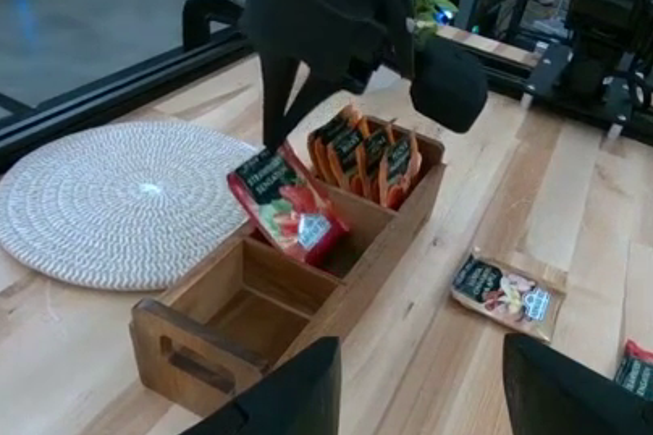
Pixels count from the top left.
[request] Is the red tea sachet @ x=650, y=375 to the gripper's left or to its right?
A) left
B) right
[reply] B
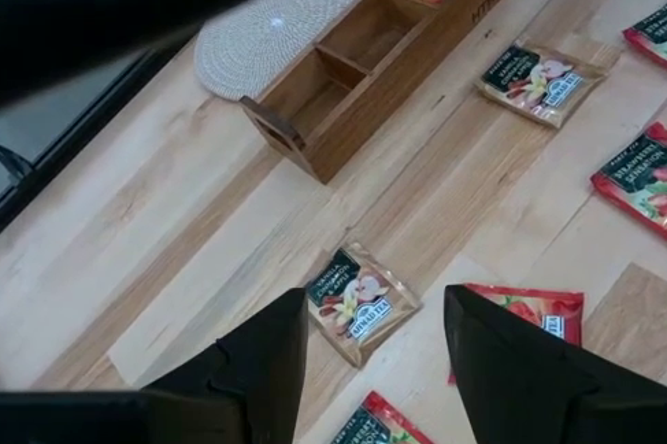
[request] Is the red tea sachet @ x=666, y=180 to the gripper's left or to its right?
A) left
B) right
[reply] B
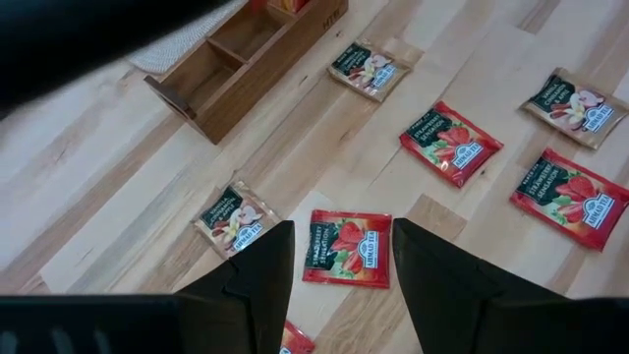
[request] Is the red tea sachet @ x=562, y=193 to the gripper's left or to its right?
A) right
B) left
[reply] A
